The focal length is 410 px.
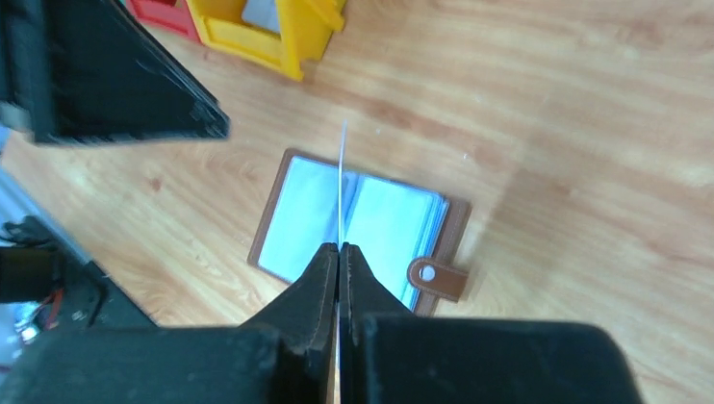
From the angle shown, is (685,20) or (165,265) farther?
(165,265)

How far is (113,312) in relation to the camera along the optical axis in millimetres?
417

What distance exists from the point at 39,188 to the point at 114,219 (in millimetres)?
175

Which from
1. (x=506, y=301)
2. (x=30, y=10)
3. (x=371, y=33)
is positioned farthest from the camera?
(x=371, y=33)

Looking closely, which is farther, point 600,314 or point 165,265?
point 165,265

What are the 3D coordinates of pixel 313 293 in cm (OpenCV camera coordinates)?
(-1.0, 2.1, 9.5)

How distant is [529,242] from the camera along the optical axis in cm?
25.8

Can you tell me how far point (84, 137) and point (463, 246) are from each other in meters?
0.223

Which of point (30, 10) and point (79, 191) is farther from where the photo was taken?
point (79, 191)

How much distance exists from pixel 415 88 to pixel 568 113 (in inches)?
4.08

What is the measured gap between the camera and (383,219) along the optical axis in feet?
0.949

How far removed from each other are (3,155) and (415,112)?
0.629 m

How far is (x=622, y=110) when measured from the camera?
247 mm

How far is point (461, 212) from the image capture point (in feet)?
0.907

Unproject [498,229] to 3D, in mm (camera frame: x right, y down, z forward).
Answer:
(90, 18, 267)

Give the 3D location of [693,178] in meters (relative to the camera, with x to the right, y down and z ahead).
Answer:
(0.180, -0.013, 0.228)

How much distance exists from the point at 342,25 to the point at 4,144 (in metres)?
0.569

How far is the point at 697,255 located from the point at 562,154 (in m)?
0.085

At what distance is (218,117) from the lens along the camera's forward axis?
0.209m

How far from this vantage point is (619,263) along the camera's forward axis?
237 mm

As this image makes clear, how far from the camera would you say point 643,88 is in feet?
0.802

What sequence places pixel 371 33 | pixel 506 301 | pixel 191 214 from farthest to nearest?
pixel 191 214
pixel 371 33
pixel 506 301

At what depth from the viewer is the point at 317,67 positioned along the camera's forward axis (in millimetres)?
349
